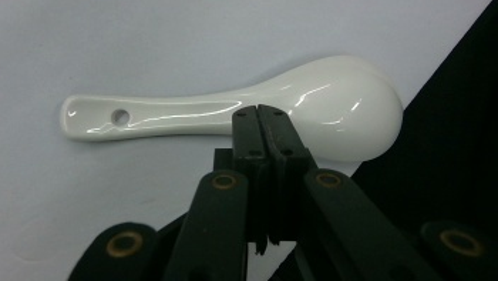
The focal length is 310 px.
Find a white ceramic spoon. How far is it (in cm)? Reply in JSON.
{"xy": [335, 94], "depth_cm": 10.6}
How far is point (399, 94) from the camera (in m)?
0.135
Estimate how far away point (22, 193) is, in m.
0.114
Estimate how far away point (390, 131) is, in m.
0.108
